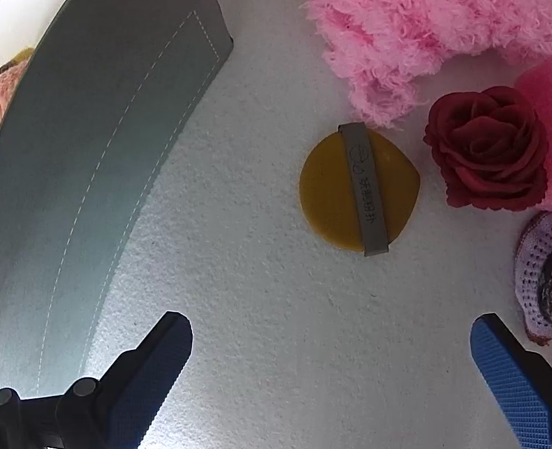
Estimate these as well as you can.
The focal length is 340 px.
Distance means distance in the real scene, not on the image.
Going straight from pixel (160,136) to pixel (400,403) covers 17.0 centimeters.
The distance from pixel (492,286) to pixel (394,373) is 6.6 centimeters.
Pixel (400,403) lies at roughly 15.0 centimeters from the camera.
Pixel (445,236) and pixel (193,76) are 12.9 centimeters apart.
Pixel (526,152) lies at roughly 9.3 centimeters from the camera.
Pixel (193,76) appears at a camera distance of 12.3 centimeters.
